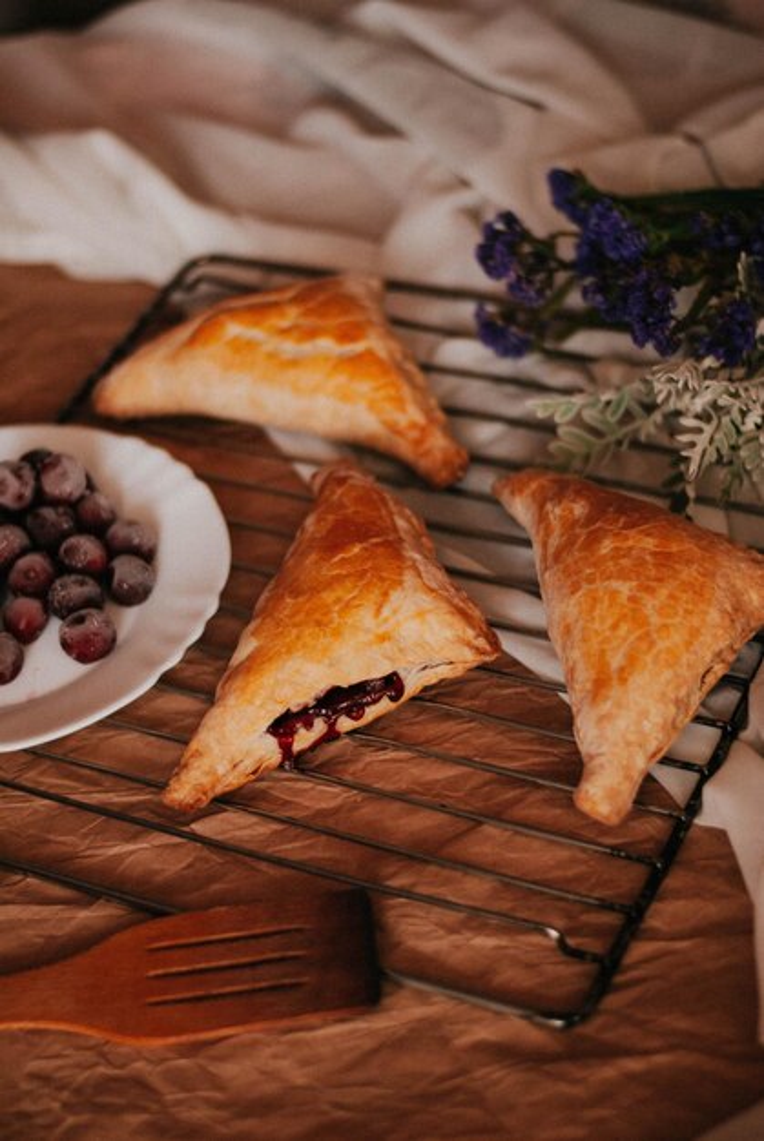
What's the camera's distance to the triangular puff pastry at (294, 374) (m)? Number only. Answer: 0.681
